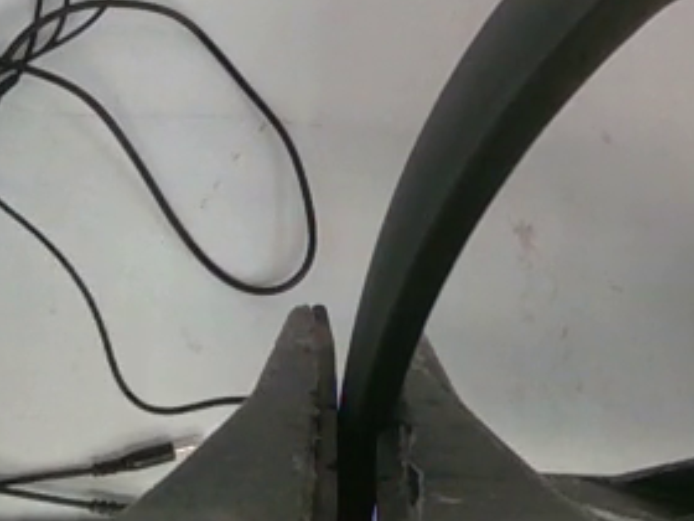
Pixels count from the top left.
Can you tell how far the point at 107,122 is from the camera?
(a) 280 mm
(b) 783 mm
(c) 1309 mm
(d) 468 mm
(d) 468 mm
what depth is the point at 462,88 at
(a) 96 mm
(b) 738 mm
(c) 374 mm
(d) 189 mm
(a) 96 mm
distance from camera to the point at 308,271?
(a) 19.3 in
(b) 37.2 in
(a) 19.3 in
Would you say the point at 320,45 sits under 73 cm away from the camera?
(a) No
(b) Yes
(b) Yes
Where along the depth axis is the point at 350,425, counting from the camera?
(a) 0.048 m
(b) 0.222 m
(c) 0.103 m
(c) 0.103 m
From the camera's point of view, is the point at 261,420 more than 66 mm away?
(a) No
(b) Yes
(b) Yes
